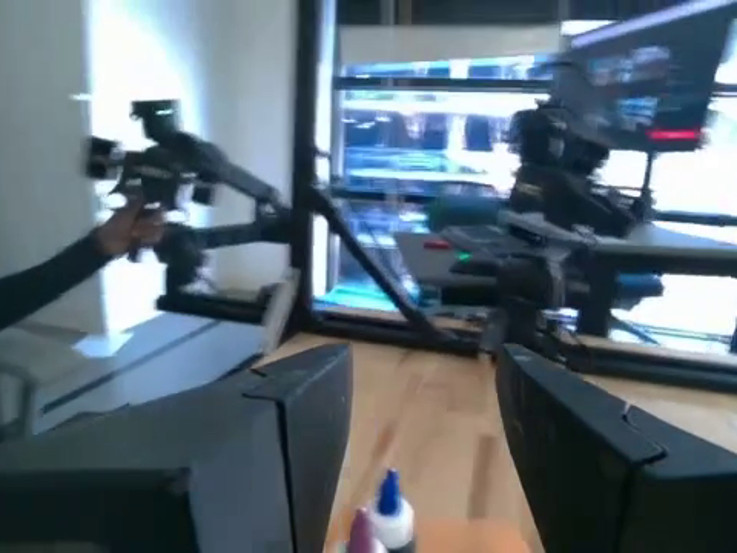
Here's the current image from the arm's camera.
Moving straight along its axis, the tool tip reaches the level of the bottle at <393, 516> after 104 mm.
In the gripper's frame, the bottle at <393, 516>'s up/down displacement from the approach line is 154 mm down.
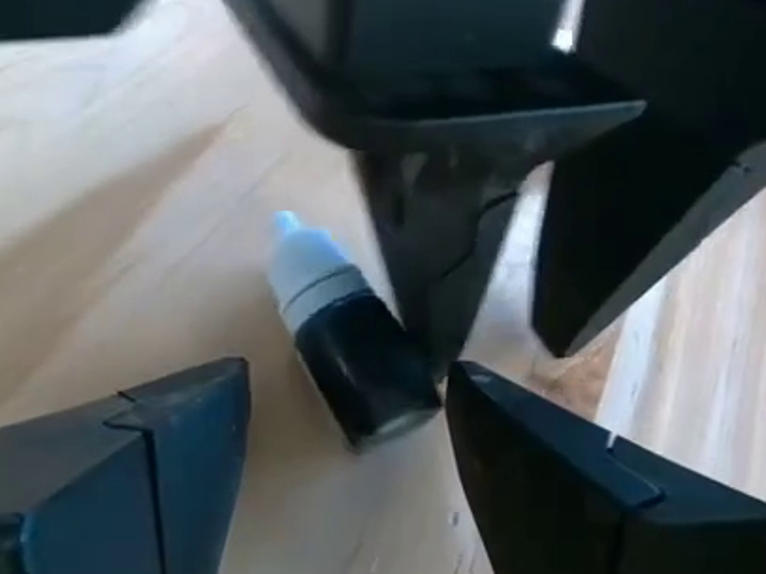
Moving straight along its axis, the tool tip reaches the level of the white cap at <317, 277> after 8 mm.
In the gripper's frame, the white cap at <317, 277>'s up/down displacement from the approach line is 17 mm up.
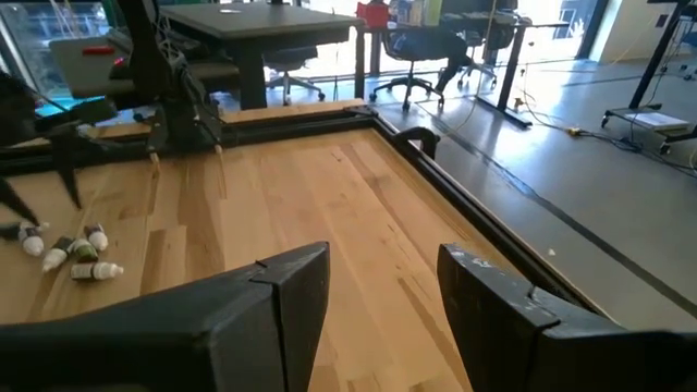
Moving straight along its axis, the tool tip reaches the level of the bottle at <93, 271> after 227 mm.
In the gripper's frame, the bottle at <93, 271>'s up/down displacement from the approach line is 153 mm down.
